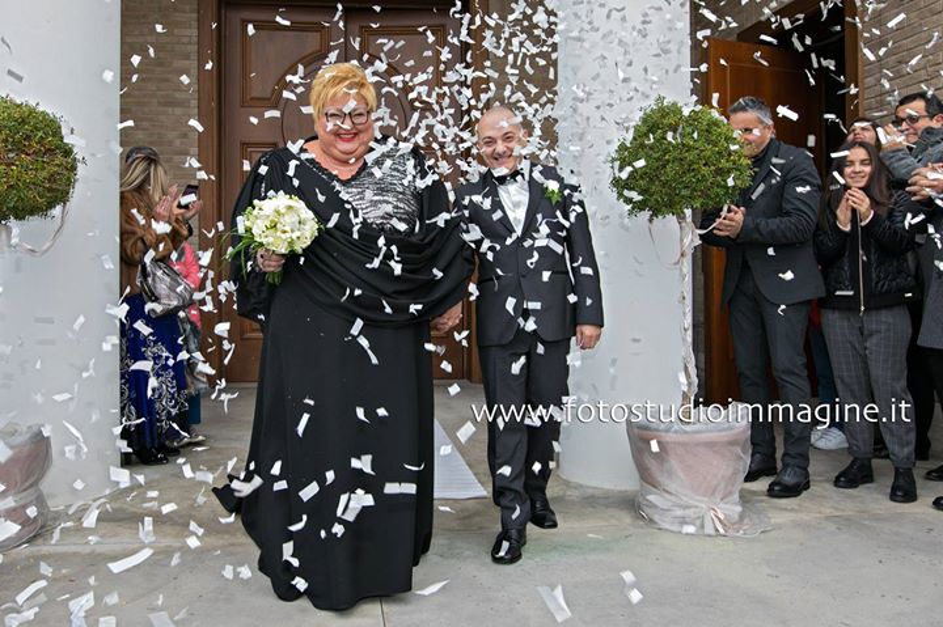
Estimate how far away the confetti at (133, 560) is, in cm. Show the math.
Endpoints: (109, 570), (153, 551)
Real size ~ 19.9 cm
Size in pixels = sqrt((153 - 109)**2 + (570 - 551)**2) = 48 px
Focal length ~ 890 px
Depth = focal length * real size / size in pixels = 890 * 19.9 / 48 = 369.0 cm
